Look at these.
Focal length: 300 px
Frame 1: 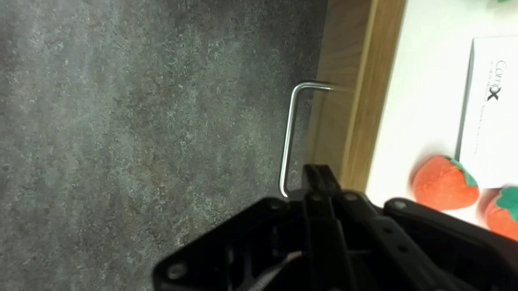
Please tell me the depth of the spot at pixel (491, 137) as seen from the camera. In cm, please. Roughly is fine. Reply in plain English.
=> Looking through the camera, the spot at pixel (491, 137) is about 30 cm away.
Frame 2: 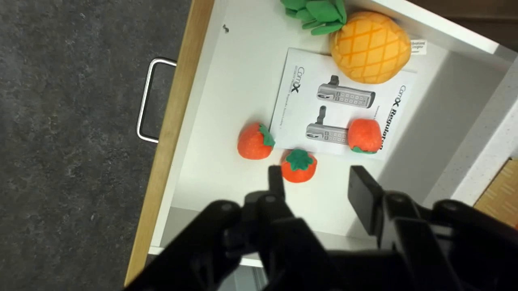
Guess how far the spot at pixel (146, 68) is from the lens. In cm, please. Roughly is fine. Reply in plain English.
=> From the viewpoint of this photo, the spot at pixel (146, 68) is 105 cm away.
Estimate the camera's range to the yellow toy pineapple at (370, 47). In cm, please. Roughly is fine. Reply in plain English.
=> The yellow toy pineapple at (370, 47) appears at a camera distance of 36 cm.
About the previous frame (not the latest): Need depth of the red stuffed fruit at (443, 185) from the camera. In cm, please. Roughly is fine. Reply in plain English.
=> The photo places the red stuffed fruit at (443, 185) at a depth of 27 cm.
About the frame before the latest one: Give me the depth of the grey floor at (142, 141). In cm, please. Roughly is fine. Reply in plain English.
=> The range from the camera to the grey floor at (142, 141) is 105 cm.
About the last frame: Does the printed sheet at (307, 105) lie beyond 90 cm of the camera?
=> no
